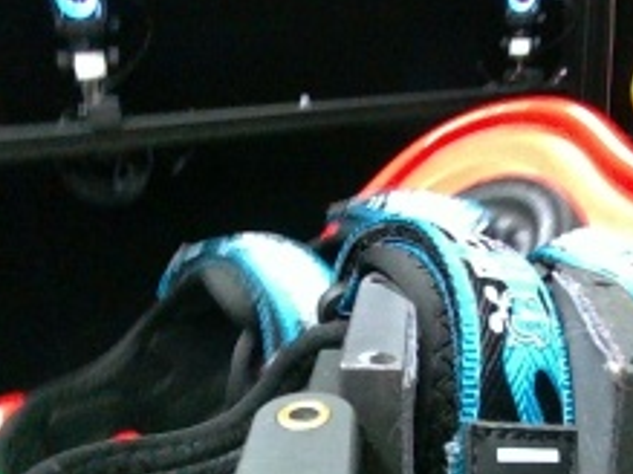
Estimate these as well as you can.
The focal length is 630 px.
[INFO] point column 53, row 140 compared to point column 354, row 114, nearer: point column 53, row 140
[INFO] depth of point column 339, row 137: 49.2in
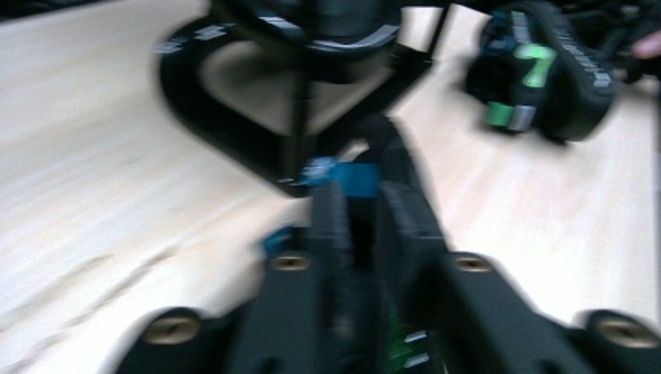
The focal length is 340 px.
[INFO] point column 243, row 69 compared to point column 39, row 228, nearer: point column 39, row 228
[INFO] depth of point column 501, row 119: 12.2in
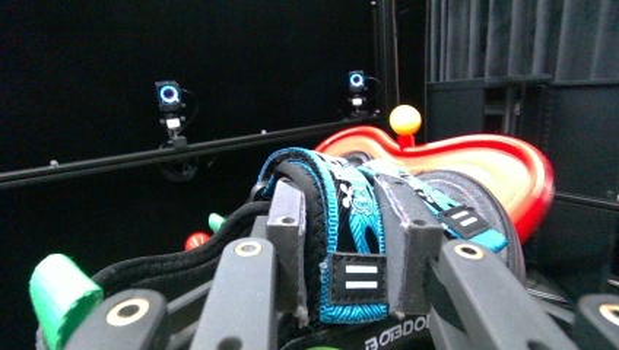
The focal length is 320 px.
[INFO] point column 520, row 88 compared to point column 483, row 99, nearer: point column 483, row 99
[INFO] depth of point column 51, row 162: 37.3in
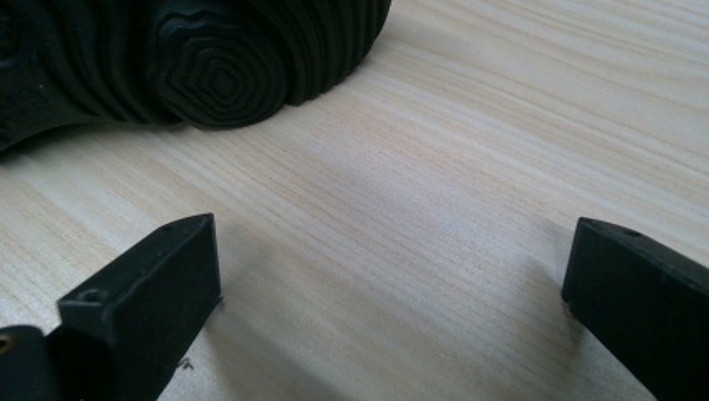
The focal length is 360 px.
[INFO] point column 455, row 172 compared to point column 315, row 373, nearer: point column 315, row 373
[INFO] depth of point column 229, row 131: 4.9in
